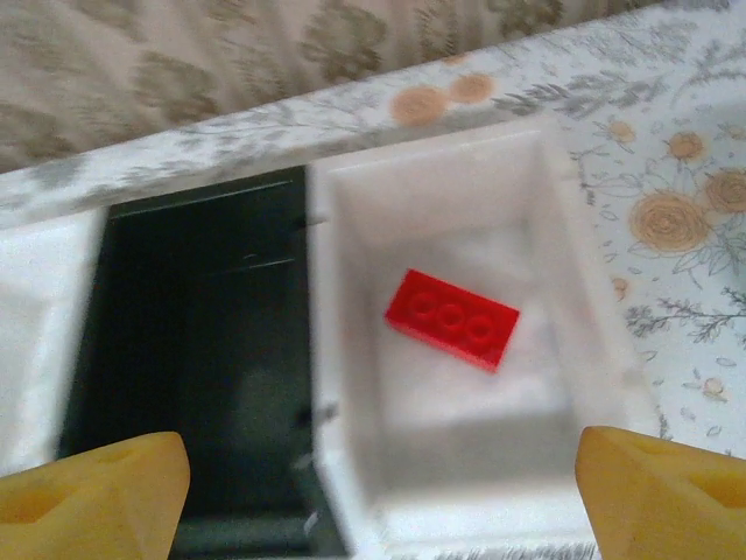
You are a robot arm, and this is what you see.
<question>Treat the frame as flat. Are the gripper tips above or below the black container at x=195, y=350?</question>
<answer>The gripper tips appear below the black container at x=195, y=350 in the frame.</answer>
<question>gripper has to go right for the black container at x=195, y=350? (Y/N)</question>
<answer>N.</answer>
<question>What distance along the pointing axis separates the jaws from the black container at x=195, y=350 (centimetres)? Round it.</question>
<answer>The black container at x=195, y=350 is 17 cm ahead.</answer>
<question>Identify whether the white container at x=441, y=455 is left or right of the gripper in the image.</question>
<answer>Should be right.</answer>
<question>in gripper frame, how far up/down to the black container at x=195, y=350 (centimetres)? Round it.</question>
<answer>Move 9 cm down.</answer>
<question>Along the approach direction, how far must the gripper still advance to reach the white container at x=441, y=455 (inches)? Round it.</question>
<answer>Looks like 4 in.</answer>
